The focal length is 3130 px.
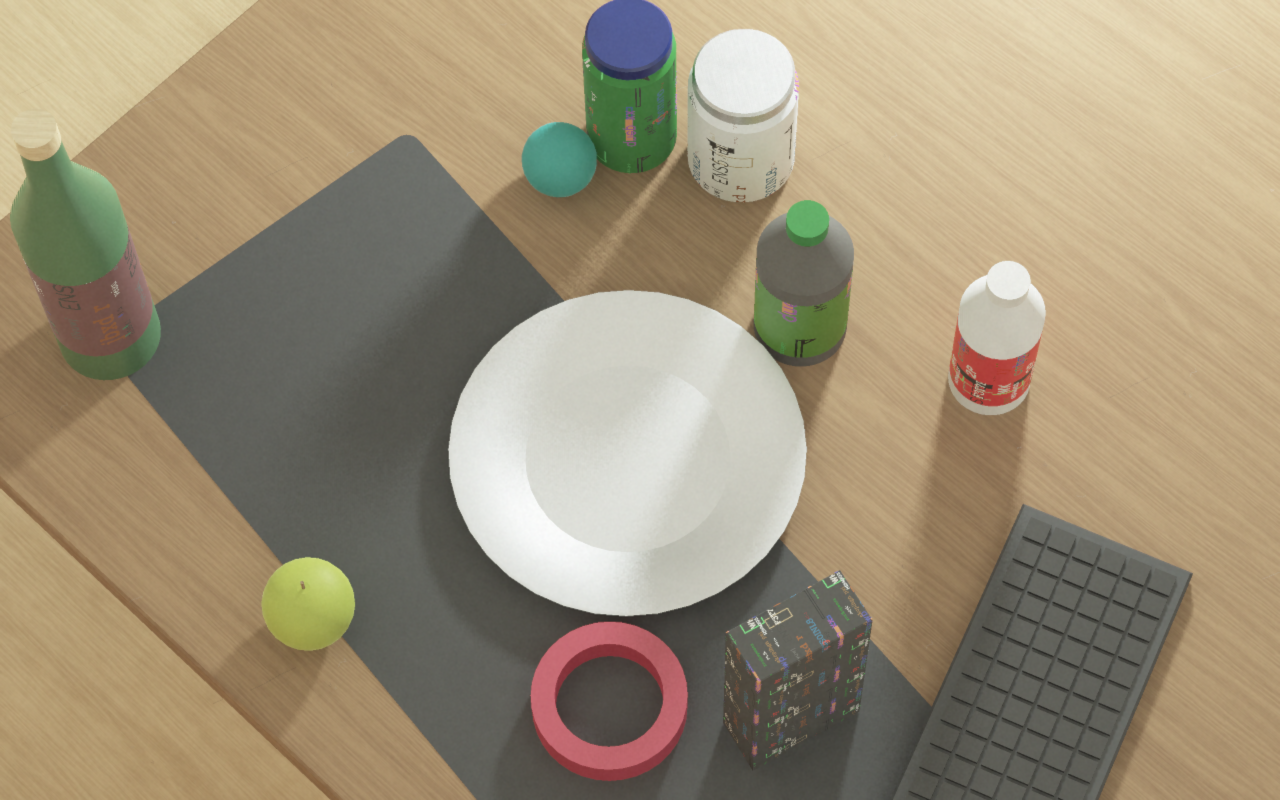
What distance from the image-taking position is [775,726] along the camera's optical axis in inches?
83.40

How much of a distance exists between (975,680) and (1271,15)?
0.611 meters

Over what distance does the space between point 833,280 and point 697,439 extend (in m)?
0.165

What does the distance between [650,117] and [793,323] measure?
194 mm

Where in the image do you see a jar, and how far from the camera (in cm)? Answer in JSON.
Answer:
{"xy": [742, 115], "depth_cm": 225.9}

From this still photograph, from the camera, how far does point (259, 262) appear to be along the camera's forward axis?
7.730 feet

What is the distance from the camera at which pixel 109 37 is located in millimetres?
3157

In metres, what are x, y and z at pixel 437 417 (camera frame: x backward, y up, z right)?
(-2.298, -0.013, -0.149)

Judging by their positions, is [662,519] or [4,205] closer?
[662,519]

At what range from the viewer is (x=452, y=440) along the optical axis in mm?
2269

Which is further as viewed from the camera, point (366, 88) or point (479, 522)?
point (366, 88)

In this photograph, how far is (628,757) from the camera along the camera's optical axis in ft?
7.080

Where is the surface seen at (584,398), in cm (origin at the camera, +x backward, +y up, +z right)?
(-229.9, 0.1, -4.1)

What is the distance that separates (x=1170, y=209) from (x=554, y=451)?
1.654 feet

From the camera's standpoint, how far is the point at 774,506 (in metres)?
2.247

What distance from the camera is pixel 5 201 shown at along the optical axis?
3077 millimetres

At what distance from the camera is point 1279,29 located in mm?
2433

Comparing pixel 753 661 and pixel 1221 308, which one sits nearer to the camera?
pixel 753 661
